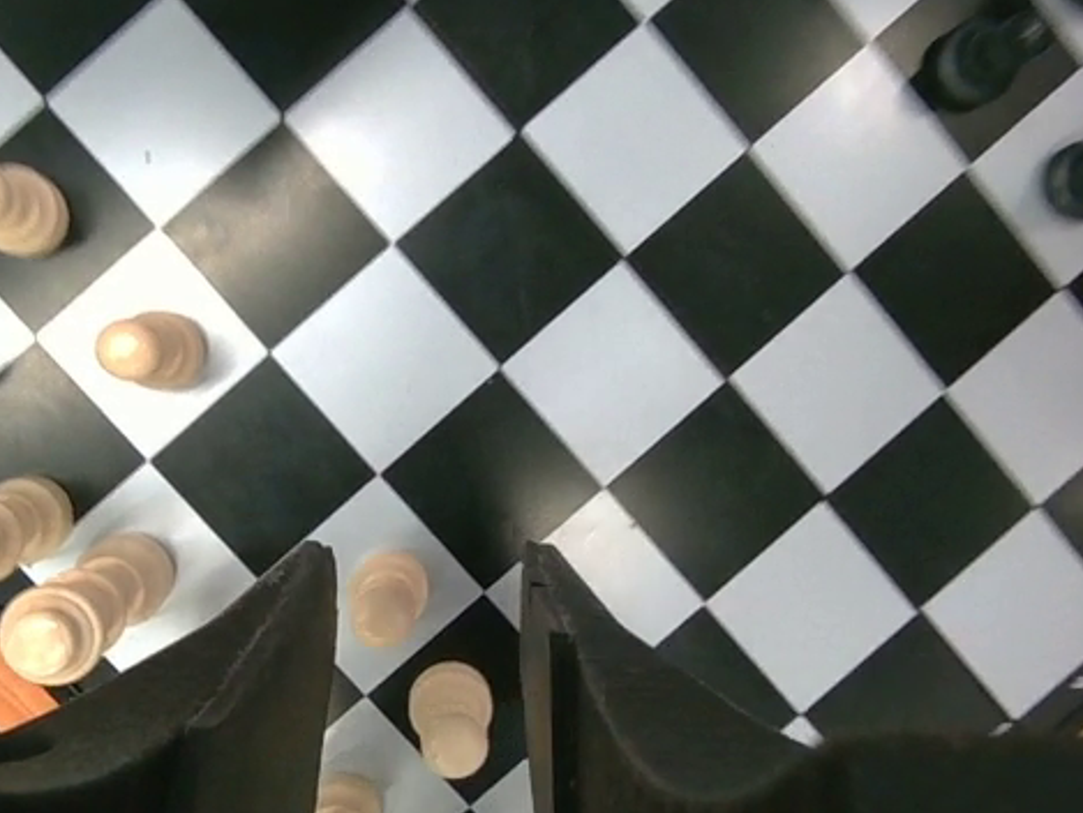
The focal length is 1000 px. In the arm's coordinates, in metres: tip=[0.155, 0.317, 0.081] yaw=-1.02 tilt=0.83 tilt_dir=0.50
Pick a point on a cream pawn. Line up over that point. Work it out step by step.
Cream pawn: at (384, 594)
Spot straight below the gripper: (422, 528)
Offset right in the image: about -0.008 m
Offset up in the image: about -0.011 m
Image right, in the arm's axes = (cos(yaw), sin(yaw)) = (cos(-1.02), sin(-1.02)) = (0.523, -0.852)
Image up, in the arm's axes = (-sin(yaw), cos(yaw)) = (0.852, 0.523)
Move = offset right * image right + offset up * image up = -0.008 * (0.523, -0.852) + (-0.011) * (0.852, 0.523) = (-0.014, 0.001) m
Goal = tip + move = (0.155, 0.317) + (-0.014, 0.001) = (0.141, 0.318) m
Distance to move = sqrt((-0.014)^2 + 0.001^2) = 0.014 m
Lined up before the move (within 0.02 m)? 0.014 < 0.02, so yes
